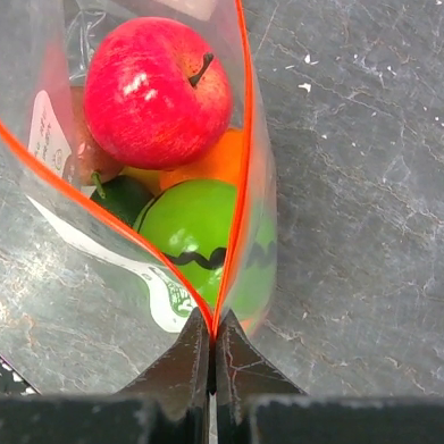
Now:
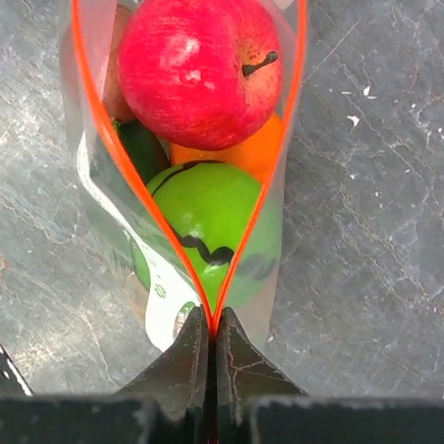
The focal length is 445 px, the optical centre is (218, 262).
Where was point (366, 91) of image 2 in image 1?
[307, 59]
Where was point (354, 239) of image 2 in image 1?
[349, 192]
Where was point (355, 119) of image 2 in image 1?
[307, 86]
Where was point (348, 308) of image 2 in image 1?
[369, 260]
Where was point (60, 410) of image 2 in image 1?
on the gripper
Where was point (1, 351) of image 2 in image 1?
hidden
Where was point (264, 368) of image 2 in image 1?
on the gripper
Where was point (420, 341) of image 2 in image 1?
out of view
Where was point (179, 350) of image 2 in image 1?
on the gripper
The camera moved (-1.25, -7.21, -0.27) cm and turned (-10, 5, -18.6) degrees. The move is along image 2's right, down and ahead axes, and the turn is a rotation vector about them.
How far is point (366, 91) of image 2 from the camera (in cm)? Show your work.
Same point in image 1: (307, 59)
Lens distortion: small
Corrected for the turn = (307, 59) rotated by (10, -5, 18.6) degrees = (351, 0)
Disparity in y = 0 − 91 = -91 px
Pixels from centre = 0 − 262 = -262 px
Depth = (focal length × move down − pixels from centre × move ahead) / disparity = (445 × (-7.21) − (-262) × (-0.27)) / (-91) = (-3208.45 − 70.74) / (-91) = -3279.19 / (-91) = 36.0 cm
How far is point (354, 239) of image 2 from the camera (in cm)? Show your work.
Same point in image 1: (349, 192)
Lens distortion: small
Corrected for the turn = (349, 192) rotated by (10, -5, 18.6) degrees = (340, 154)
Disparity in y = 154 − 239 = -85 px
Pixels from centre = 154 − 262 = -108 px
Depth = (focal length × move down − pixels from centre × move ahead) / disparity = (445 × (-7.21) − (-108) × (-0.27)) / (-85) = (-3208.45 − 29.16) / (-85) = -3237.61 / (-85) = 38.1 cm
